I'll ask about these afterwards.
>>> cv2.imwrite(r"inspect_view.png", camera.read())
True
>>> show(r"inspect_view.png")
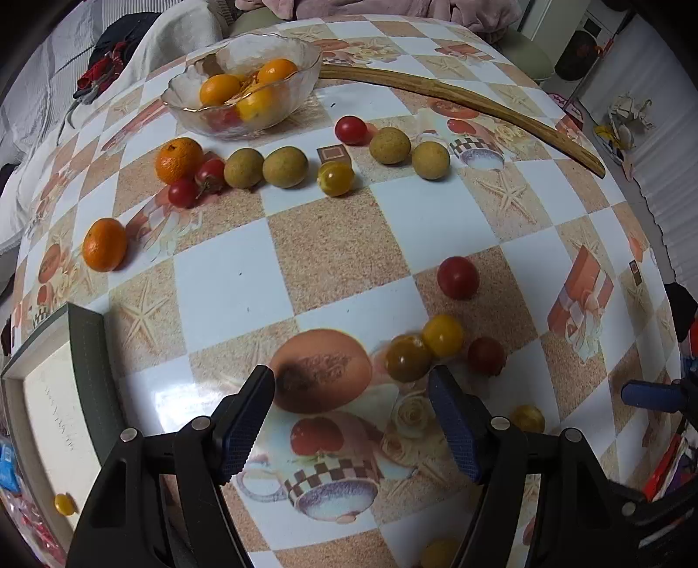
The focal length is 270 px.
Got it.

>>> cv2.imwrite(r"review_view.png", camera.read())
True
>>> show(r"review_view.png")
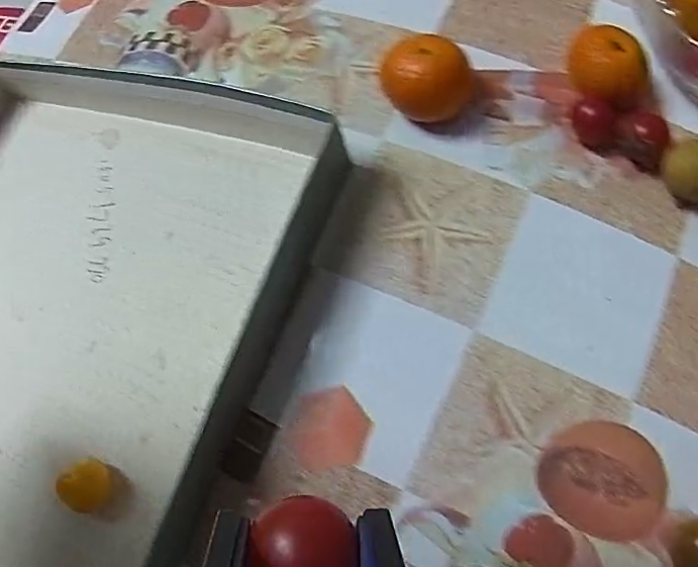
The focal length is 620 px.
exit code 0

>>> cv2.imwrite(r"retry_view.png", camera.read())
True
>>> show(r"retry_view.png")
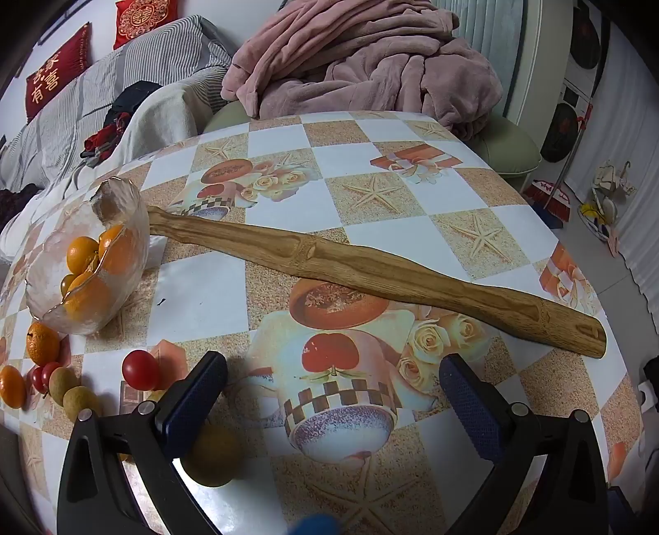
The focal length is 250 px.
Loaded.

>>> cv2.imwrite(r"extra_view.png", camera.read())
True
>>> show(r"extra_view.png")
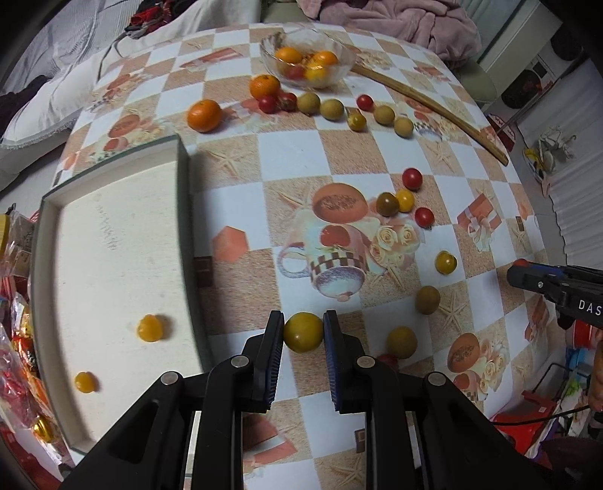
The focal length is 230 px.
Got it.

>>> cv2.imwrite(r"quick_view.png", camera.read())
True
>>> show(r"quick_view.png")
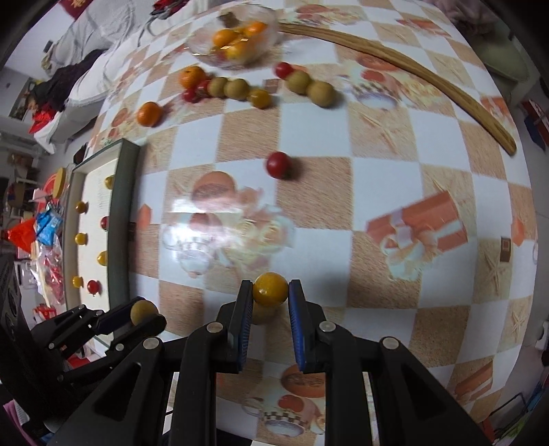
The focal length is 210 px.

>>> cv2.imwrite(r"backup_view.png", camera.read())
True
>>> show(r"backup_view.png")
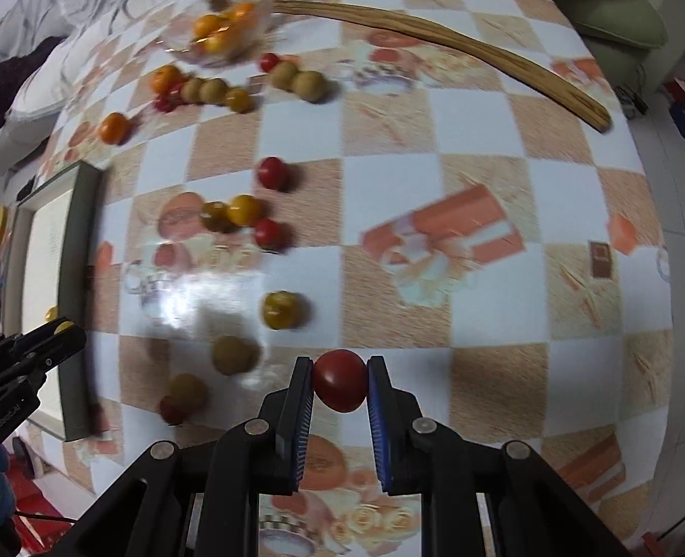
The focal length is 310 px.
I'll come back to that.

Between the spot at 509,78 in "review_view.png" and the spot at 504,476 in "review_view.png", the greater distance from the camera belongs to the spot at 509,78 in "review_view.png".
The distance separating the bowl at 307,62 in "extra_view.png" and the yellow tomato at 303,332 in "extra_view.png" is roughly 321 mm.
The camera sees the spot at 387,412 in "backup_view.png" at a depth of 84 mm.
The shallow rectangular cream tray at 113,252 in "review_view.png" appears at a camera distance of 258 mm.
